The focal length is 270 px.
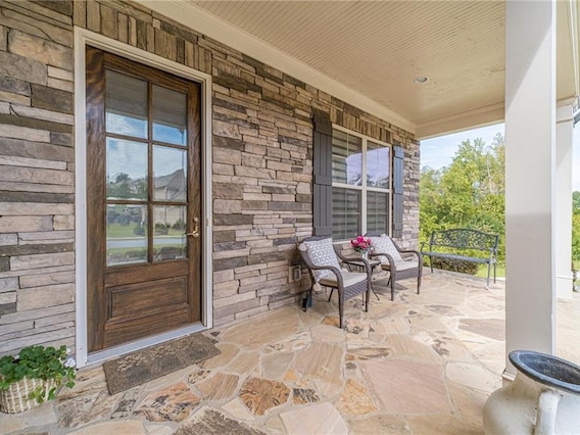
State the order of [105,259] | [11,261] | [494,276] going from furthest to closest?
[494,276] > [105,259] > [11,261]

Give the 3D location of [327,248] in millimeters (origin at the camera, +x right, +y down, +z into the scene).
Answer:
(460, 378, 3237)

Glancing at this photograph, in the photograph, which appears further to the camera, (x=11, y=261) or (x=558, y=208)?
(x=558, y=208)

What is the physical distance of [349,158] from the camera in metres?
4.12

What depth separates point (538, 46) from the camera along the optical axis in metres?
1.36

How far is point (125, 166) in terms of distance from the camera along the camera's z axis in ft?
7.15

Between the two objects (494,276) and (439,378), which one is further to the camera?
(494,276)

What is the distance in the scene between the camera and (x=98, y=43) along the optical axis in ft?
6.51

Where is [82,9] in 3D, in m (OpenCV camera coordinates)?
(-1.44, -1.45, 1.90)

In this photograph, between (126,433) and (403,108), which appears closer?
(126,433)

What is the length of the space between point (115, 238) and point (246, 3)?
2225mm

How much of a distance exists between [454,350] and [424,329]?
1.29 ft

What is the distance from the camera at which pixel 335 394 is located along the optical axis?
161cm

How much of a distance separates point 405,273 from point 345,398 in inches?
89.1

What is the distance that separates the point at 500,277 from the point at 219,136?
18.3 ft

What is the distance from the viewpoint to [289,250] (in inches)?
125

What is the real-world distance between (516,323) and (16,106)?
3.20 metres

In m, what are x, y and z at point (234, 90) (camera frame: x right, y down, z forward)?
(-0.55, -1.27, 2.67)

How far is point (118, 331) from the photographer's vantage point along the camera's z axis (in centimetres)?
213

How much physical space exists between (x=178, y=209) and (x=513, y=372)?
268 cm

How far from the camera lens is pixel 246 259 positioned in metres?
2.78

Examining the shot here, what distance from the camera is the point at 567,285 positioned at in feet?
11.2

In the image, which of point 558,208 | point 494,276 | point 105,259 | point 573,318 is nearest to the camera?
point 105,259
